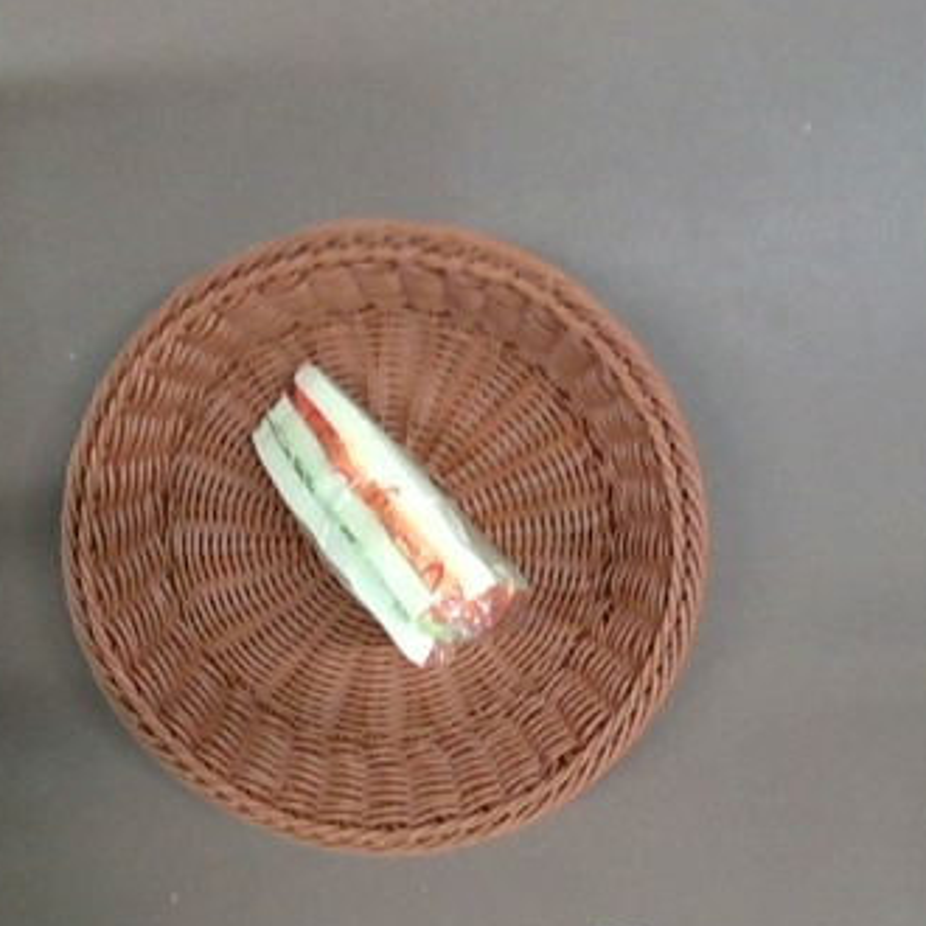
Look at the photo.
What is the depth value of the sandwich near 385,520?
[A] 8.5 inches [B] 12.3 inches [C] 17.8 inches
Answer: C
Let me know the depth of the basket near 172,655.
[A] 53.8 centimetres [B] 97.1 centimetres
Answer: A
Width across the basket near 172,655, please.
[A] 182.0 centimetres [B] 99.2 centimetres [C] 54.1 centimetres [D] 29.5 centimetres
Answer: D
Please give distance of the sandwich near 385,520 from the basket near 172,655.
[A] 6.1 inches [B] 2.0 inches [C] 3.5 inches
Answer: A
